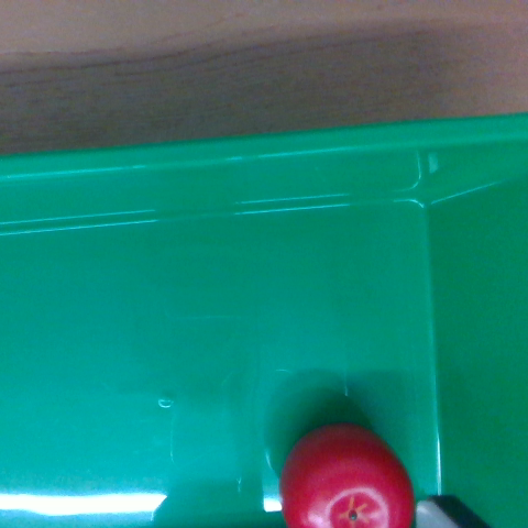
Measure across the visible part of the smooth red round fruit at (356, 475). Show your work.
Actual size: about 6.9 cm
Edges: (282, 475), (407, 475)
Size in the image = 407 - 282 = 125 px
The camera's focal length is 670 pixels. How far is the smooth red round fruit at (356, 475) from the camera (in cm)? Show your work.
Distance from the camera = focal length * actual size / size in the image = 670 * 6.9 / 125 = 37.0 cm
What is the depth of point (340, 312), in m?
0.422
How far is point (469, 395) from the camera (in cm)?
39.3
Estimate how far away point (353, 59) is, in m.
0.410
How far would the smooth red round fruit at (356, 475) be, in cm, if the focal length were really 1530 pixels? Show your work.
Distance from the camera = focal length * actual size / size in the image = 1530 * 6.9 / 125 = 84.5 cm
